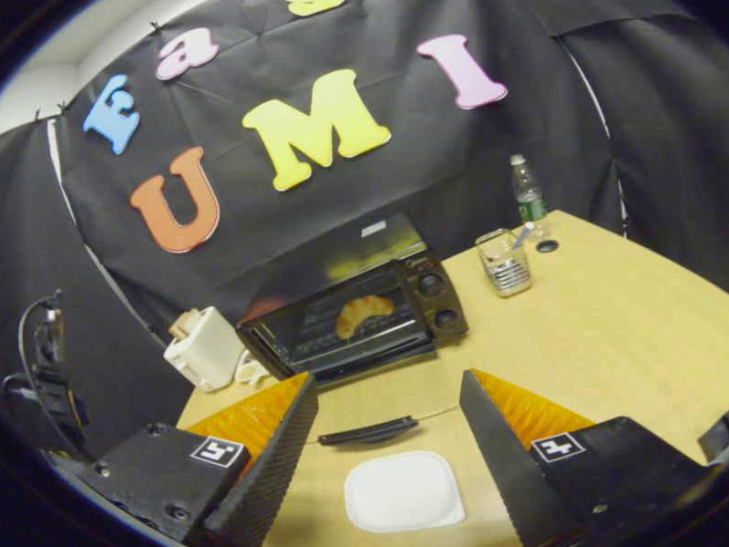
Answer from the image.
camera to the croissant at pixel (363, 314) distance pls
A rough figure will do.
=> 54 cm.
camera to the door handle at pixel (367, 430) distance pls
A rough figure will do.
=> 32 cm.
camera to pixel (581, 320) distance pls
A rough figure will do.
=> 35 cm.
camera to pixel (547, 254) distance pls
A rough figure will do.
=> 55 cm.
